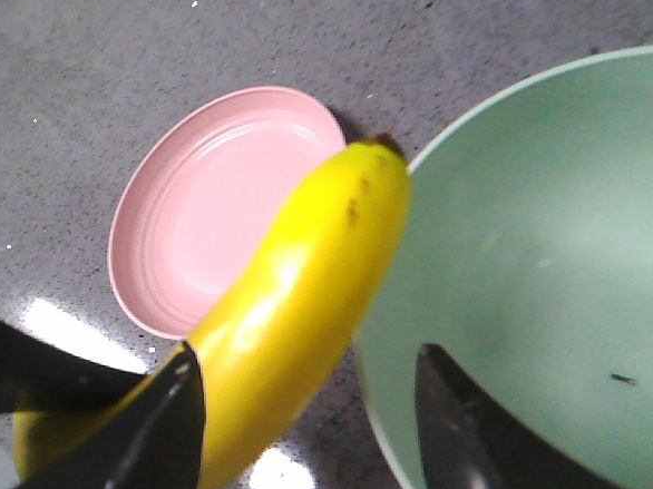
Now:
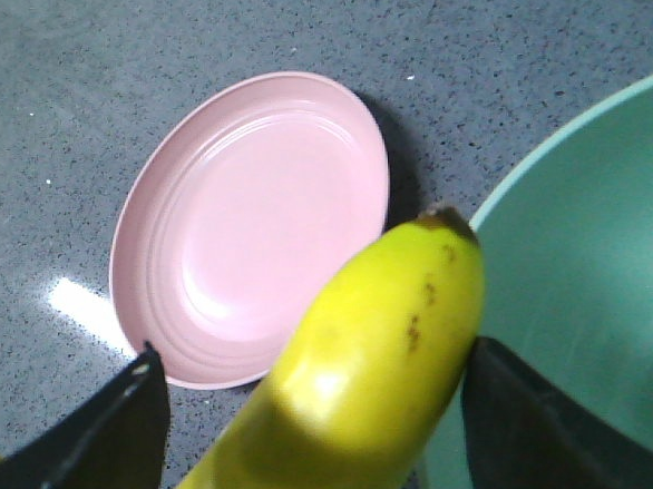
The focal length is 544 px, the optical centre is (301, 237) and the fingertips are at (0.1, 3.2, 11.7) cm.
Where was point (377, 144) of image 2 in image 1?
[339, 144]
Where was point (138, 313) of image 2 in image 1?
[134, 286]
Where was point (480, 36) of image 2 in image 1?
[425, 65]
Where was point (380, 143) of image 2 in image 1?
[342, 142]
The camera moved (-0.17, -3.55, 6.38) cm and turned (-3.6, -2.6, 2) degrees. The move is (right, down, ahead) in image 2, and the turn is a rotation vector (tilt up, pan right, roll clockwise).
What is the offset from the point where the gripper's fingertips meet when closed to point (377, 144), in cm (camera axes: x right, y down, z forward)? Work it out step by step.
Match in image 1: (339, 144)
Lens distortion: small
Corrected for the turn = (339, 144) rotated by (3.6, 2.6, -2) degrees = (361, 106)
Disparity in y = 106 − 144 = -38 px
Pixels from centre = 106 − 237 = -131 px
Depth = (focal length × move down − pixels from centre × move ahead) / disparity = (544 × (-3.55) − (-131) × 6.38) / (-38) = (-1931.2 − (-835.78)) / (-38) = -1095.42 / (-38) = 28.8 cm
Right of the camera = (x − centre x) × depth / focal length = (377 − 301) × 28.8 / 544 = 4.0 cm
Down from the camera = (y − centre y) × depth / focal length = (144 − 237) × 28.8 / 544 = -4.9 cm
Offset = (right, down, depth) − fingertips = (4.0, -4.9, 28.8) − (0.1, 3.2, 11.7) = (3.9, -8.1, 17.1) cm
If I closed now, would that point be between the fingertips? no
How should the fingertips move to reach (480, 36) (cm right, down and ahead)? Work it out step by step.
Match in image 1: (425, 65)
Lens distortion: small
Corrected for the turn = (425, 65) rotated by (3.6, 2.6, -2) degrees = (447, 20)
Disparity in x = 447 − 480 = -33 px
Pixels from centre = 447 − 301 = 146 px
Depth = (focal length × move right − pixels from centre × move ahead) / disparity = (544 × (-0.17) − 146 × 6.38) / (-33) = (-92.48 − 931.48) / (-33) = -1023.96 / (-33) = 31.0 cm
Right of the camera = (x − centre x) × depth / focal length = (480 − 301) × 31.0 / 544 = 10.2 cm
Down from the camera = (y − centre y) × depth / focal length = (36 − 237) × 31.0 / 544 = -11.5 cm
Offset = (right, down, depth) − fingertips = (10.2, -11.5, 31.0) − (0.1, 3.2, 11.7) = (10.1, -14.7, 19.3) cm
If I closed now, would that point be between the fingertips? no
